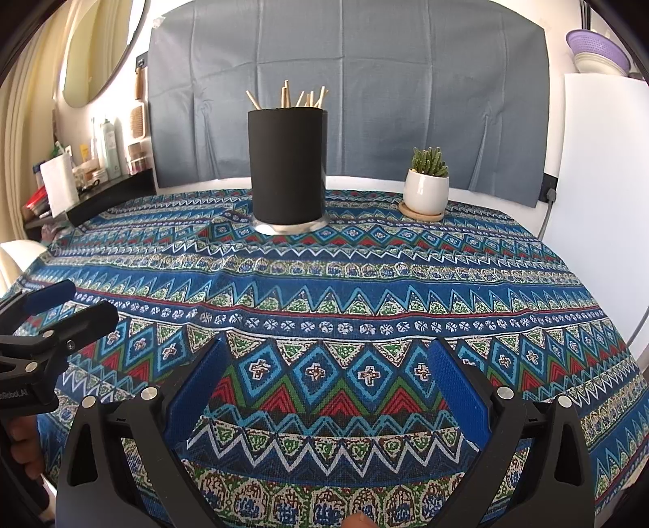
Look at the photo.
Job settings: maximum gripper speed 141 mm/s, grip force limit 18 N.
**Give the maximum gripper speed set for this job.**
The maximum gripper speed is 141 mm/s.

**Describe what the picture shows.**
A patterned blue cloth covers a table holding a black cylindrical container with thin sticks poking out and a small plant in a white pot, with open gripper jaws in the foreground.

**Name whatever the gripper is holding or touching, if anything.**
Nothing, the jaws are empty

**How far away does the table @ <365, 288> sit from the point where this was shot? Answer in inches. Reply in plain English.**
Around 9.0 in.

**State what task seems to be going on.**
The open gripper is facing a table with a black container and a potted plant, perhaps about to pick something up, but the exact task isn't clear.

